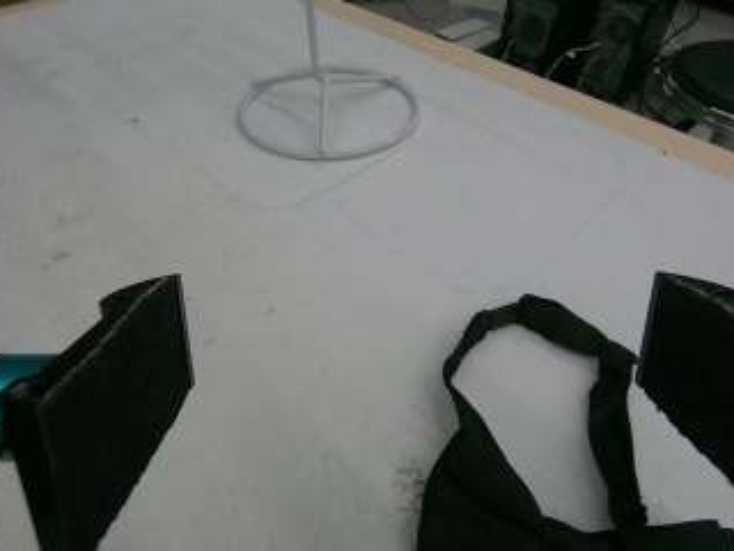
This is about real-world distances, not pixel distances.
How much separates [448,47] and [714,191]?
0.978 feet

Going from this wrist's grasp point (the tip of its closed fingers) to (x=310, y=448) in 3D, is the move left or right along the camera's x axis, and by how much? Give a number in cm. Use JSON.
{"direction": "left", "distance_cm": 3.0}

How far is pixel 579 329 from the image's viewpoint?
22.7 cm

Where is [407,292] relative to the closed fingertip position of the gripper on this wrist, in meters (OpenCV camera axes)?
(0.013, 0.000, 0.144)

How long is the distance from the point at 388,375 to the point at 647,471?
0.356 feet

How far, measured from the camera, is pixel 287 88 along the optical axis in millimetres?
411

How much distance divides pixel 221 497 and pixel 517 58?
1.64 meters

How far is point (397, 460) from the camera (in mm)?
197

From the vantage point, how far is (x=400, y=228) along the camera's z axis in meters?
0.29

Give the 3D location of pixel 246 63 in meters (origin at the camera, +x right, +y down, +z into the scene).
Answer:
(-0.109, -0.191, 0.445)

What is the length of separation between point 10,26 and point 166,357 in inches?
23.87

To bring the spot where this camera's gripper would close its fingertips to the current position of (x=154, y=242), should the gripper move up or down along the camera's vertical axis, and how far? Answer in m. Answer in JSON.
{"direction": "up", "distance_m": 0.027}

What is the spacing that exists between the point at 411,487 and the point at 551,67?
159.8 cm

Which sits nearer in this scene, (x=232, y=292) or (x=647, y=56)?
(x=232, y=292)

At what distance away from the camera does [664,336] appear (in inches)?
3.48

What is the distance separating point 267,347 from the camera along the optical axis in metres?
0.23

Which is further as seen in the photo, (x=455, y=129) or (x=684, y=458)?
(x=455, y=129)

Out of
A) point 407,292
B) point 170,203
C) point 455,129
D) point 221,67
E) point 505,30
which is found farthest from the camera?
point 505,30

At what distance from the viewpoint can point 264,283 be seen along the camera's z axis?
10.28 inches

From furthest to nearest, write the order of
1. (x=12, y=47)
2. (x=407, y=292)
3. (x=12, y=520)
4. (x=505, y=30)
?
1. (x=505, y=30)
2. (x=12, y=47)
3. (x=407, y=292)
4. (x=12, y=520)

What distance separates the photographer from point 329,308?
0.819 feet

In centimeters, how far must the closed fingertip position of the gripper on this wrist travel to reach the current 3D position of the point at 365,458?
10.7

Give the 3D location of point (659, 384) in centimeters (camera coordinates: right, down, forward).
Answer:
(5.3, 2.0, 9.0)

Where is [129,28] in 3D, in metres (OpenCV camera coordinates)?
(-0.242, -0.252, 0.501)

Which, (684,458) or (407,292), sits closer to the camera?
(684,458)

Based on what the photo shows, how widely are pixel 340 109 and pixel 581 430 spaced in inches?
11.28

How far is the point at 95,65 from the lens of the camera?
0.44 metres
